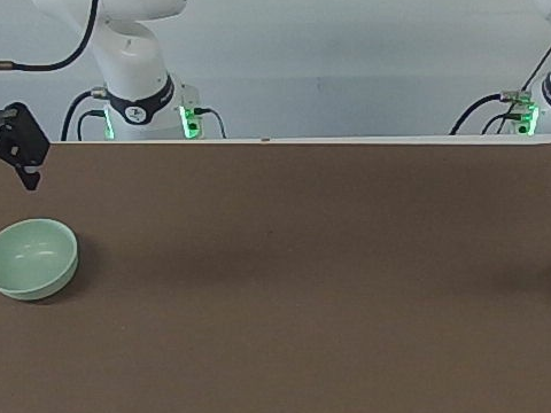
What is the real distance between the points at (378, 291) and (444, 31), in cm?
99.8
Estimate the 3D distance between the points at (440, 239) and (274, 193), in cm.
28.7
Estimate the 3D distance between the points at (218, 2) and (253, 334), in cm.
102.7
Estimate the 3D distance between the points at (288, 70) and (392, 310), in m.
1.045
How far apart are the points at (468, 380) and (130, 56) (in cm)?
78.4
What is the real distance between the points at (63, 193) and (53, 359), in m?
0.318
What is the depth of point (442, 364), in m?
0.995
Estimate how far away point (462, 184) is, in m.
1.203
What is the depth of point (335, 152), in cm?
124.0
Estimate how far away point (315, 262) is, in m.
1.099
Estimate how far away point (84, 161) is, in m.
1.210
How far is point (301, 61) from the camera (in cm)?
185.6
